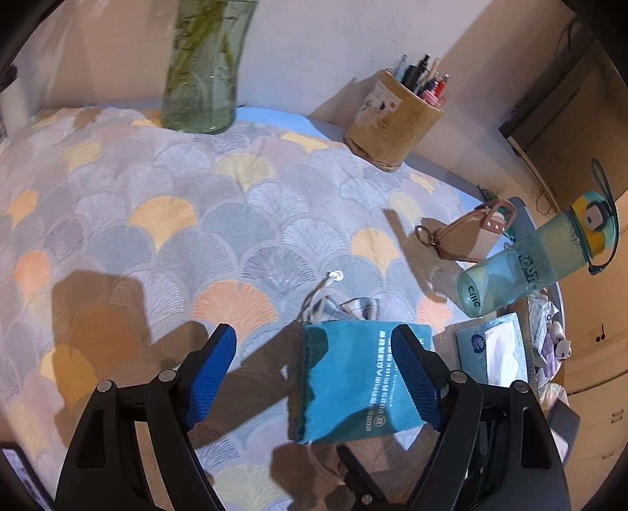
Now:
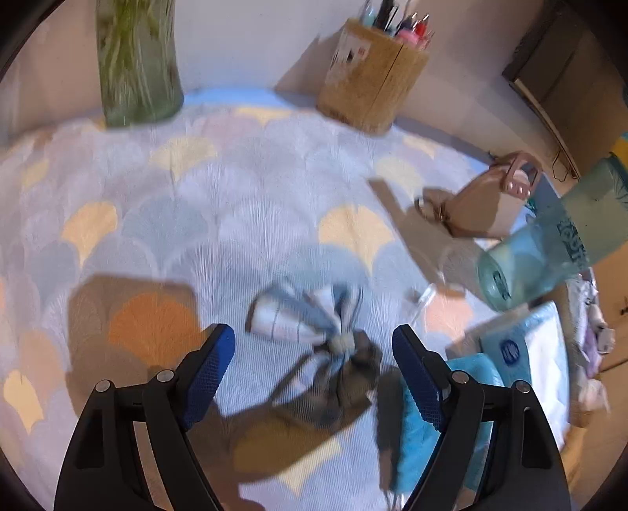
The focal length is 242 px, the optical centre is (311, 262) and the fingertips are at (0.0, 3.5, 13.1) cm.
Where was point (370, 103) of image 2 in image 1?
[391, 147]
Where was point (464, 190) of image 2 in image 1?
[453, 224]
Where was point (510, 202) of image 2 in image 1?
[487, 235]
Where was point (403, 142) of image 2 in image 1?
[410, 177]
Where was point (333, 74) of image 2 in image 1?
[363, 117]
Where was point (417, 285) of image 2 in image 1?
[413, 291]
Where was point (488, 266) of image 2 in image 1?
[465, 282]
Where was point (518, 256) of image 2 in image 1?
[491, 276]
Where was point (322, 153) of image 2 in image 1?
[352, 184]
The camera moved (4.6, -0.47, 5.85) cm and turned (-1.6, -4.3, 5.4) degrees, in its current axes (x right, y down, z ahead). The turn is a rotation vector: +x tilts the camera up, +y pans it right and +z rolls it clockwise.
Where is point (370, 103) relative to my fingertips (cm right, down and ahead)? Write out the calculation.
Match in image 1: (391, 147)
Lens distortion: noticeable, but triangulation still works here
With the camera's turn undone = (391, 147) rotated by (1.6, 4.3, -5.4) degrees = (401, 127)
Parallax in x = 401 - 370 = 31 px
Pixels from centre = 401 - 311 = 90 px
Depth = (focal length × move right - pixels from centre × move ahead) / parallax = (242 × 4.6 - 90 × 5.85) / 31 = (1113.2 - 526.5) / 31 = 586.7 / 31 = 18.9 cm
Right of the camera ≈ 5.6 cm
Down from the camera ≈ -15.2 cm
Offset = (right, down, depth) - fingertips = (5.6, -15.2, 18.9) - (0.0, 3.5, 13.1) = (5.6, -18.7, 5.8) cm
Between the fingers? no
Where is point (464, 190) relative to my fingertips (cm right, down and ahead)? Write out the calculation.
Match in image 1: (453, 224)
Lens distortion: too large to triangulate
Estimated depth ≈ 16.6 cm
Right of the camera ≈ 12.8 cm
Down from the camera ≈ -6.1 cm
Offset = (right, down, depth) - fingertips = (12.8, -6.1, 16.6) - (0.0, 3.5, 13.1) = (12.8, -9.6, 3.5) cm
Between the fingers? no
